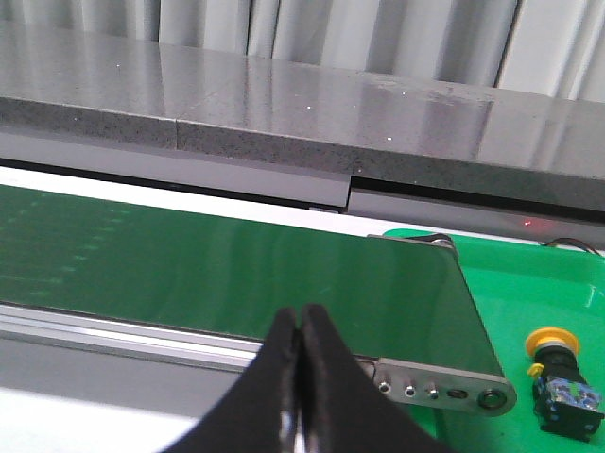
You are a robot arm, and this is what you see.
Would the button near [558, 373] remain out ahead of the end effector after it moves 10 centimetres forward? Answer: Yes.
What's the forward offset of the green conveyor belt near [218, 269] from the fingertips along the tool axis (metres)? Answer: Something like 0.205 metres.
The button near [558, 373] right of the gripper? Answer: Yes.
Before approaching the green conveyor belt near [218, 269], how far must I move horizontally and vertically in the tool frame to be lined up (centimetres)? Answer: Move 6.3 centimetres to the left and 8.5 centimetres down.
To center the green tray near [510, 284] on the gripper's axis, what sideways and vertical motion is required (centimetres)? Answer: The alignment correction needed for the green tray near [510, 284] in the gripper's own frame is 21.6 centimetres to the right and 16.9 centimetres down.
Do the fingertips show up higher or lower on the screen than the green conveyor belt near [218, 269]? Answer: In the photo, the fingertips appear lower than the green conveyor belt near [218, 269].
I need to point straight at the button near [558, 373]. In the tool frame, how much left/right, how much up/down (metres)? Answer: The in-plane displacement from the gripper axis to the button near [558, 373] amounts to 0.179 metres to the right and 0.150 metres down.
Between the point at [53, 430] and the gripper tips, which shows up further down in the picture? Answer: In the picture, the point at [53, 430] appears further down.
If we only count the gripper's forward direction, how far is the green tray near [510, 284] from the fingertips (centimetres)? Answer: It's 33.9 centimetres.
